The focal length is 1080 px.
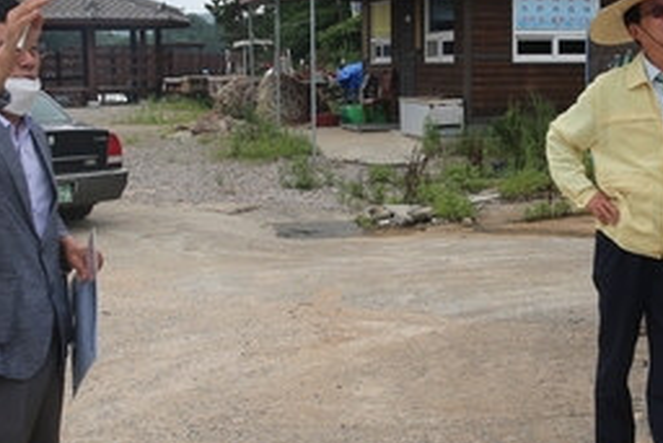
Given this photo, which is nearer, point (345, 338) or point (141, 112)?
point (345, 338)

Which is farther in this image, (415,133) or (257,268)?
(415,133)

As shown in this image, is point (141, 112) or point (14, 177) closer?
point (14, 177)

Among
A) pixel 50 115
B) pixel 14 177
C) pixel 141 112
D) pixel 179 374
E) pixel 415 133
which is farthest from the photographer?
pixel 141 112

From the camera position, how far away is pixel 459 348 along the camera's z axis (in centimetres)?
594

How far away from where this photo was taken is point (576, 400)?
4.96 m

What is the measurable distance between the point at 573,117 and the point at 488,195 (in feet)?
27.4

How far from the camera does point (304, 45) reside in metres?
37.0

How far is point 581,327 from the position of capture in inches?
247

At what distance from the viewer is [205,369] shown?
5.76m

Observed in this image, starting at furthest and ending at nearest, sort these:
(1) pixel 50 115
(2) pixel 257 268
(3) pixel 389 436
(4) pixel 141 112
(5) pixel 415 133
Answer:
1. (4) pixel 141 112
2. (5) pixel 415 133
3. (1) pixel 50 115
4. (2) pixel 257 268
5. (3) pixel 389 436

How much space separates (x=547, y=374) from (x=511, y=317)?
4.04ft

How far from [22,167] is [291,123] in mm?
19368

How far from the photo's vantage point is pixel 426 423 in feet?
15.6

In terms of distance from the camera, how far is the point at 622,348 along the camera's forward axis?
359 centimetres

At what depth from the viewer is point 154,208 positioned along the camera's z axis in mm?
12115

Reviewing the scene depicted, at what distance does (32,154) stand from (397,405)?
2.55 m

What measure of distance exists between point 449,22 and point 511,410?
14.5 metres

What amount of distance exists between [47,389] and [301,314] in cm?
395

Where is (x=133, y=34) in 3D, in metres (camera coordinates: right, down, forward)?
(-6.56, -6.24, 36.61)

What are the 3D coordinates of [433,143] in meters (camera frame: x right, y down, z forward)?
(1.46, -1.11, 15.27)

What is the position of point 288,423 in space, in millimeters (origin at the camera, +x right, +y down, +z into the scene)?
(-181, 882, 4828)

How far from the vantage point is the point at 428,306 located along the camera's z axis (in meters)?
6.99
